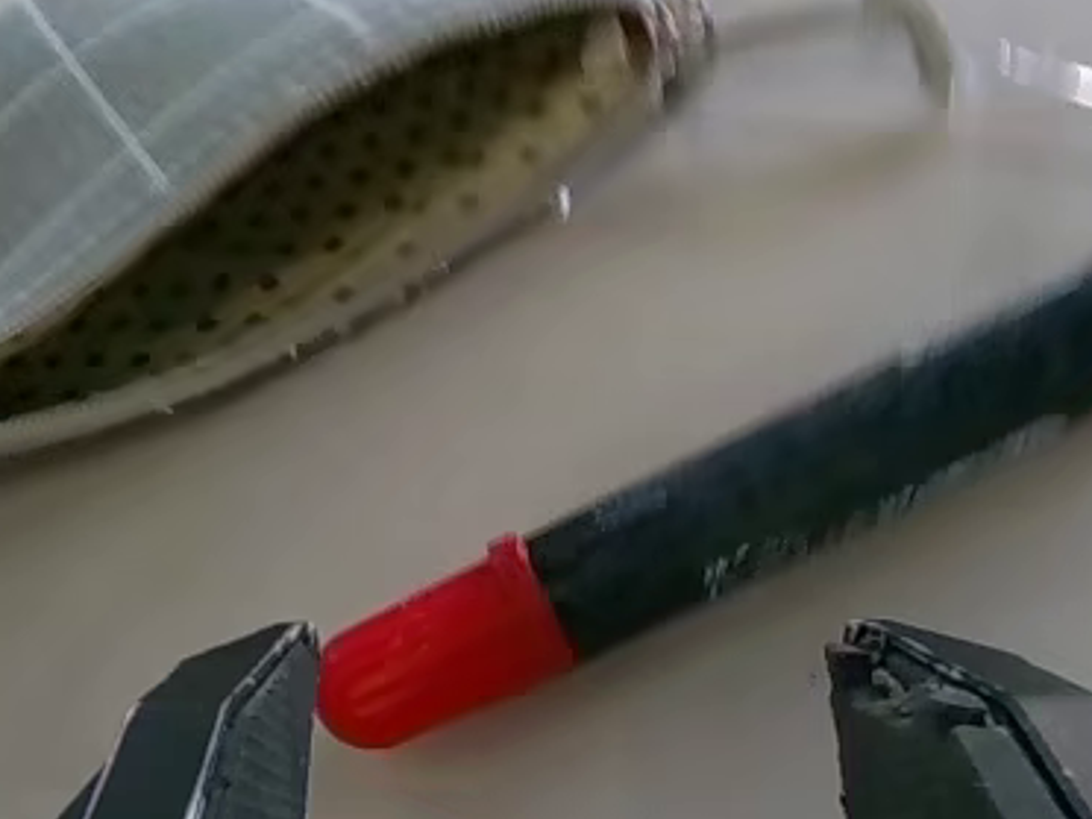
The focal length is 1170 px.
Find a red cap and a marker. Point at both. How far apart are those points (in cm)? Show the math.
Red cap: pixel (474, 641), depth ≈ 14.0 cm
Marker: pixel (905, 430), depth ≈ 14.3 cm
Gap in the image plane ≈ 5.9 cm
Depth gap = 14.3 - 14.0 = 0.3 cm
Total distance = √(gap in the image plane² + depth gap²) = √(5.9² + 0.3²) = 5.9 cm
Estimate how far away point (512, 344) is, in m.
0.191
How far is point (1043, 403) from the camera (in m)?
0.144
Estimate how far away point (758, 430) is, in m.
0.148
